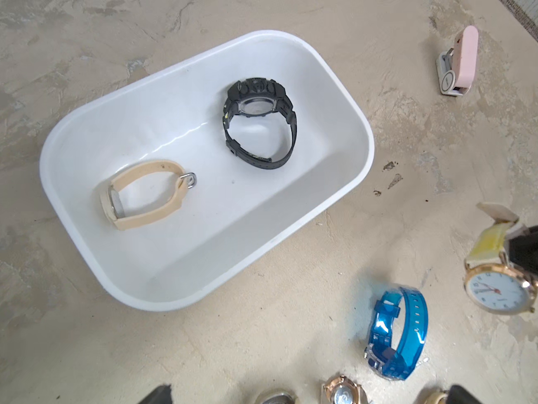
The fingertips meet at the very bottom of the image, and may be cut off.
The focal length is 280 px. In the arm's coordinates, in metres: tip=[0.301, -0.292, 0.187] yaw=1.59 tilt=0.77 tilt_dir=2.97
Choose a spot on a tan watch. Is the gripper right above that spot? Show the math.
Tan watch: pixel (143, 195)
Going straight down, the gripper lands at: (278, 353)
Error right in the image ≈ -0.129 m
Error up in the image ≈ 0.133 m
Image right, in the arm's axes = (cos(yaw), sin(yaw)) = (cos(1.59), sin(1.59)) = (-0.019, 1.000)
Image up, in the arm's axes = (-sin(yaw), cos(yaw)) = (-1.000, -0.019)
Move = error right × image right + error up × image up = -0.129 × (-0.019, 1.000) + 0.133 × (-1.000, -0.019) = (-0.131, -0.132) m
Target = tip + move = (0.301, -0.292) + (-0.131, -0.132) = (0.170, -0.424) m
Length of the move = √((-0.131)² + (-0.132)²) = 0.186 m
Lined up (within 0.02 m)? 0.186 ≥ 0.02, so no
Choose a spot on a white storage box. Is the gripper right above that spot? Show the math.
White storage box: pixel (203, 239)
Going straight down, the gripper lands at: (278, 353)
Error right in the image ≈ -0.073 m
Error up in the image ≈ 0.095 m
Image right, in the arm's axes = (cos(yaw), sin(yaw)) = (cos(1.59), sin(1.59)) = (-0.019, 1.000)
Image up, in the arm's axes = (-sin(yaw), cos(yaw)) = (-1.000, -0.019)
Move = error right × image right + error up × image up = -0.073 × (-0.019, 1.000) + 0.095 × (-1.000, -0.019) = (-0.094, -0.075) m
Target = tip + move = (0.301, -0.292) + (-0.094, -0.075) = (0.207, -0.367) m
Length of the move = √((-0.094)² + (-0.075)²) = 0.120 m
Lined up (within 0.02 m)? 0.120 ≥ 0.02, so no
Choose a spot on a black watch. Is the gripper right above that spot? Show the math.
Black watch: pixel (260, 124)
Going straight down, the gripper lands at: (278, 353)
Error right in the image ≈ -0.026 m
Error up in the image ≈ 0.218 m
Image right, in the arm's axes = (cos(yaw), sin(yaw)) = (cos(1.59), sin(1.59)) = (-0.019, 1.000)
Image up, in the arm's axes = (-sin(yaw), cos(yaw)) = (-1.000, -0.019)
Move = error right × image right + error up × image up = -0.026 × (-0.019, 1.000) + 0.218 × (-1.000, -0.019) = (-0.218, -0.030) m
Target = tip + move = (0.301, -0.292) + (-0.218, -0.030) = (0.083, -0.322) m
Length of the move = √((-0.218)² + (-0.030)²) = 0.220 m
Lined up (within 0.02 m)? 0.220 ≥ 0.02, so no
